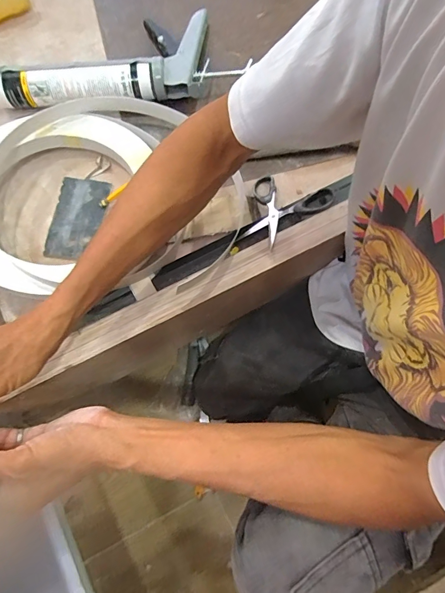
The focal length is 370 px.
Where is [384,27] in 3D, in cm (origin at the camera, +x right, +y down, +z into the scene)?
(9.7, -16.1, 22.2)

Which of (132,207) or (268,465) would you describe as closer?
(268,465)

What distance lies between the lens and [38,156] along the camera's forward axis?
0.516 m

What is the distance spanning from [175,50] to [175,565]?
2.890 feet

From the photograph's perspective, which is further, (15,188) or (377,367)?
(15,188)

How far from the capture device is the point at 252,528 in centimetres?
33.3

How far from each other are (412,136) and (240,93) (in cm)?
15.2

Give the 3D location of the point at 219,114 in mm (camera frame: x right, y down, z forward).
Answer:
(-2, -169, 345)

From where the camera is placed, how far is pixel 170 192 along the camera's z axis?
35.3 centimetres

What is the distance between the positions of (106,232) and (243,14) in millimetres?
464

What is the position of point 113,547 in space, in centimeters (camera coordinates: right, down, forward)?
(-21.2, 48.6, 72.0)

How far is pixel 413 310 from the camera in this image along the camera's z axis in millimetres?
301

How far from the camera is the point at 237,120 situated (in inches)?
12.64

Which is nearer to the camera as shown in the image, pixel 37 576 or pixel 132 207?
pixel 132 207

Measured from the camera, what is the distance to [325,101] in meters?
0.274

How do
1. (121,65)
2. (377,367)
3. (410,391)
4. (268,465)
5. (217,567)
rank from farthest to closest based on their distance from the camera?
1. (217,567)
2. (121,65)
3. (377,367)
4. (410,391)
5. (268,465)

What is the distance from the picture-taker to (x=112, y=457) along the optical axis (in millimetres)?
308

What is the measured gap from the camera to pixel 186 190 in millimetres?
359

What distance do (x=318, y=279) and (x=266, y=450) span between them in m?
0.318

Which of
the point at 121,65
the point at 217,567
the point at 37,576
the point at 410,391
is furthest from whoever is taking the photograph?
the point at 217,567

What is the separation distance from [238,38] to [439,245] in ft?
1.590

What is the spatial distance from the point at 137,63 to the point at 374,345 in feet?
1.539

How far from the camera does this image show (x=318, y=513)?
0.301 metres
